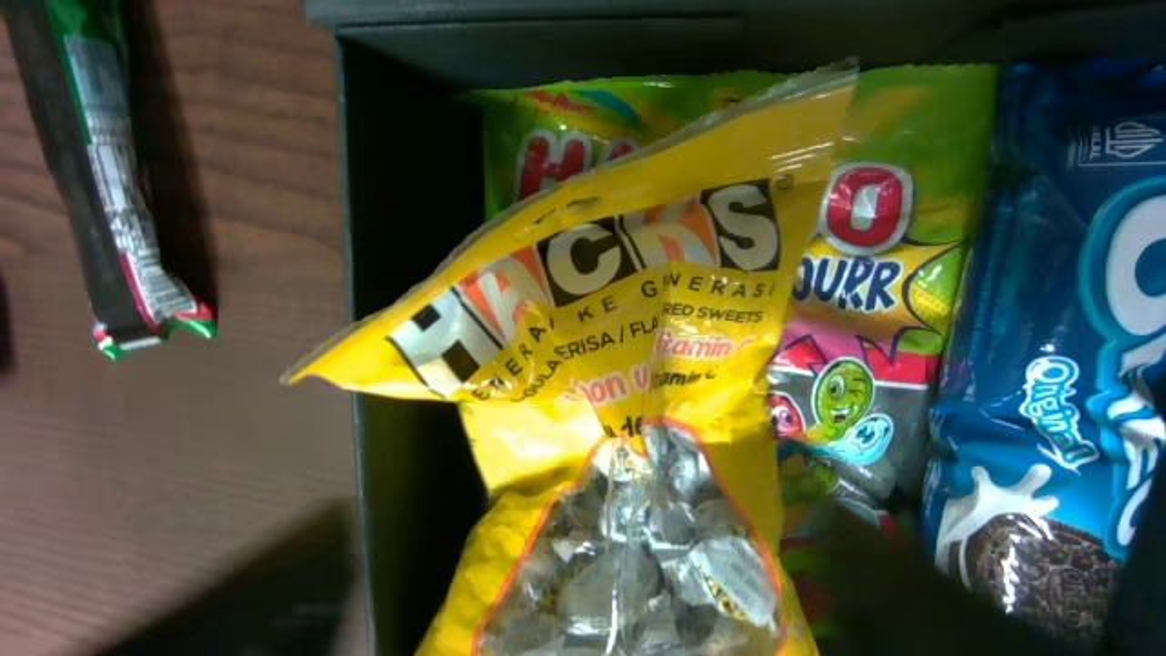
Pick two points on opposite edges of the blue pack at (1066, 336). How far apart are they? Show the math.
Actual span ≈ 12.7 cm
Endpoints: (1009, 610), (1124, 61)
Span in the image = √((1124 − 1009)² + (610 − 61)²) = 561 px
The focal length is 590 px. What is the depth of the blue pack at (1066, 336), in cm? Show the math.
Distance from the camera = focal length × actual span ÷ span in the image = 590 × 12.7 ÷ 561 = 13.4 cm
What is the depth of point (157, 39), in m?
0.207
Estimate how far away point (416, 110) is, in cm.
14.7
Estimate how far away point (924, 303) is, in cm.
15.2
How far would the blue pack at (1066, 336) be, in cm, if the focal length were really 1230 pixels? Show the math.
Distance from the camera = focal length × actual span ÷ span in the image = 1230 × 12.7 ÷ 561 = 27.8 cm
